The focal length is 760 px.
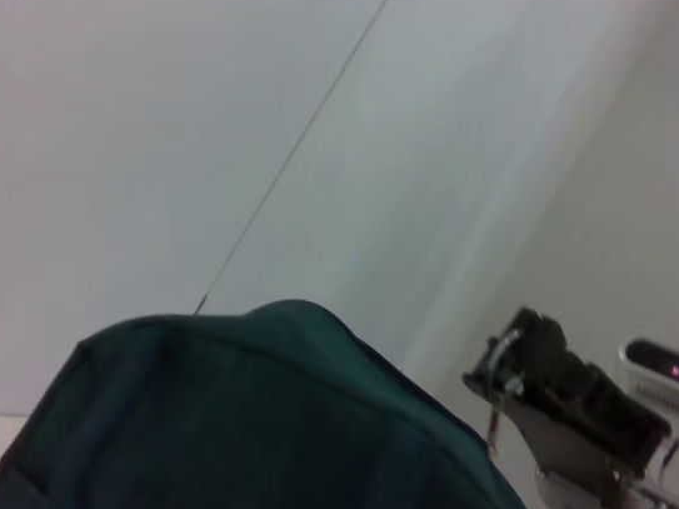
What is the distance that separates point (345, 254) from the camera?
0.945 m

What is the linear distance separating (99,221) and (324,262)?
374 mm

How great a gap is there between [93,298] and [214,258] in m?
0.138

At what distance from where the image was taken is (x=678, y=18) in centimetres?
152.0

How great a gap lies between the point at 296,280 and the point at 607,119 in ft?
3.020

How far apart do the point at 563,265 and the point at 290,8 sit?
1.031m

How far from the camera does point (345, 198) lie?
2.864 feet

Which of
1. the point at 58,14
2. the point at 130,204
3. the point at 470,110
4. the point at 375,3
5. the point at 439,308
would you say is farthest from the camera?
the point at 439,308

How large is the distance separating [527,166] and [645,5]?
0.395 meters

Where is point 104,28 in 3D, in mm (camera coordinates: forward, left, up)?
(492, 151, 146)

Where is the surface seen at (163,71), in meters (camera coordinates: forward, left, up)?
(0.551, 0.127, 0.132)

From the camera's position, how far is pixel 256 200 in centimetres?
73.2

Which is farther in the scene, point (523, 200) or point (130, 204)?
point (523, 200)

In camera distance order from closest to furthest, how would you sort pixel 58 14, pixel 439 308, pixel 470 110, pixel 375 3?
pixel 58 14, pixel 375 3, pixel 470 110, pixel 439 308

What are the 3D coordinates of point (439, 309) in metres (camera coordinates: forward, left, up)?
(1.346, -0.177, -0.097)

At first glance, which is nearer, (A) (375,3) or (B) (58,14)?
(B) (58,14)

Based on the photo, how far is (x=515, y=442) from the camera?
149.3 centimetres

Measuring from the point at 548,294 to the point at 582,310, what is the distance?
69 mm

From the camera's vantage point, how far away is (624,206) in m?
1.495

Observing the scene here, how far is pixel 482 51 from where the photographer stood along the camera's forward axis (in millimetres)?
960

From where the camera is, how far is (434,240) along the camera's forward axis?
1.166 m

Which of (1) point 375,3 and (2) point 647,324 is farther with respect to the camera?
(2) point 647,324

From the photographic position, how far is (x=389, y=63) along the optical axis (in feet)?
2.616
